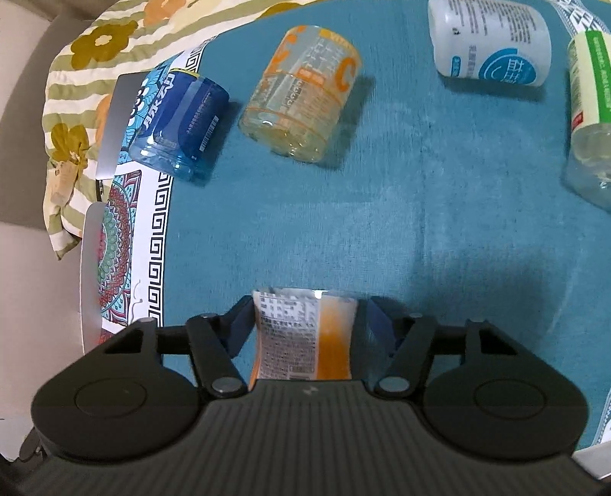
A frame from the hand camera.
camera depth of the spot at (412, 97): 17.3 centimeters
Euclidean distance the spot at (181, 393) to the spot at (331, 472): 3.5 centimeters
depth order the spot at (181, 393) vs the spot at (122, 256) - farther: the spot at (122, 256)
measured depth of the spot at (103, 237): 28.5 centimeters
